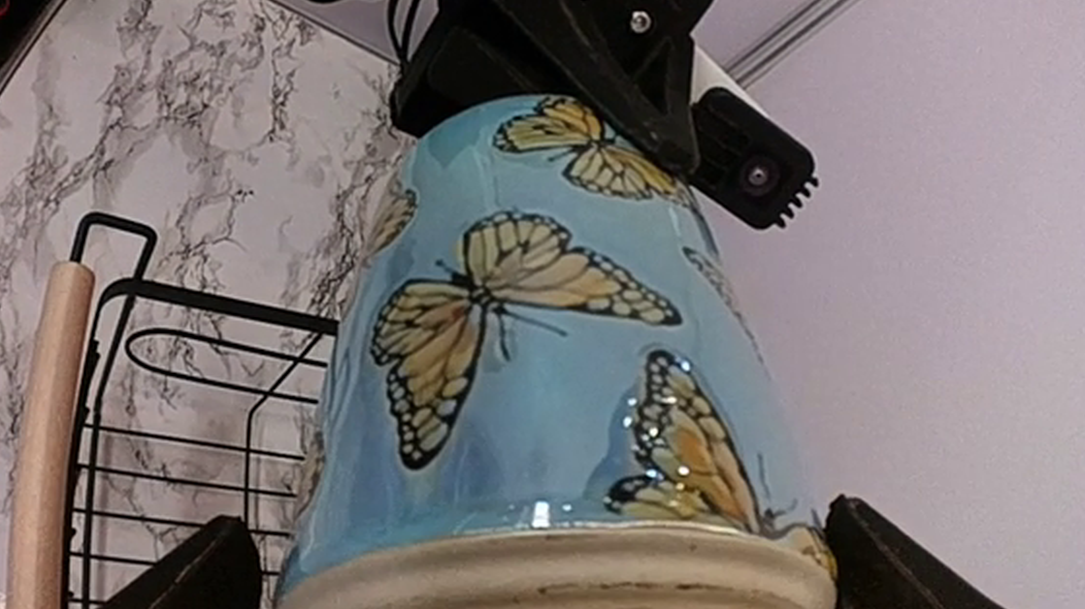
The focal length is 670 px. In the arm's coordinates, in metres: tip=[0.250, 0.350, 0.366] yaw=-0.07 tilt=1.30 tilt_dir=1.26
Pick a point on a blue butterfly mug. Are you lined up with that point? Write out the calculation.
Blue butterfly mug: at (556, 497)
Where the gripper would land if lowered straight down: (541, 554)
Error right in the picture ~ -0.023 m (measured parallel to the ground, though from here the point appears right of the landing spot)
Error up in the picture ~ -0.004 m
Picture right, in the arm's axes = (cos(yaw), sin(yaw)) = (cos(-0.07), sin(-0.07)) = (0.998, -0.070)
Picture up, in the arm's axes = (-sin(yaw), cos(yaw)) = (0.070, 0.998)
Move = error right * picture right + error up * picture up = -0.023 * (0.998, -0.070) + (-0.004) * (0.070, 0.998) = (-0.023, -0.002) m
Goal = tip + move = (0.250, 0.350) + (-0.023, -0.002) = (0.227, 0.348) m
Length of the move = sqrt((-0.023)**2 + (-0.002)**2) = 0.023 m
Lined up (within 0.02 m)? 0.023 >= 0.02, so no
